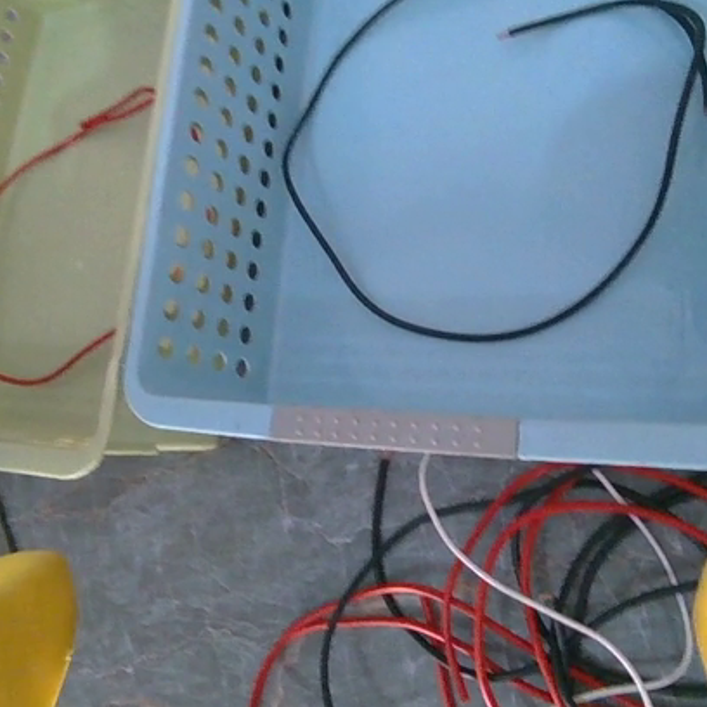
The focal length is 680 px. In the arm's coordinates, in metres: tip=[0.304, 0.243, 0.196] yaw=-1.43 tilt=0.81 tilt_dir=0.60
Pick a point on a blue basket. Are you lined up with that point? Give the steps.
Blue basket: at (475, 170)
Spot straight below the gripper: (587, 536)
Error right in the picture ≈ -0.037 m
Error up in the picture ≈ 0.153 m
Picture right, in the arm's axes = (cos(yaw), sin(yaw)) = (cos(-1.43), sin(-1.43)) = (0.140, -0.990)
Picture up, in the arm's axes = (-sin(yaw), cos(yaw)) = (0.990, 0.140)
Move = error right × picture right + error up × picture up = -0.037 × (0.140, -0.990) + 0.153 × (0.990, 0.140) = (0.146, 0.058) m
New position = tip + move = (0.304, 0.243) + (0.146, 0.058) = (0.450, 0.301) m
Distance to move = √(0.146² + 0.058²) = 0.157 m
Lined up (within 0.02 m)? 0.157 ≥ 0.02, so no
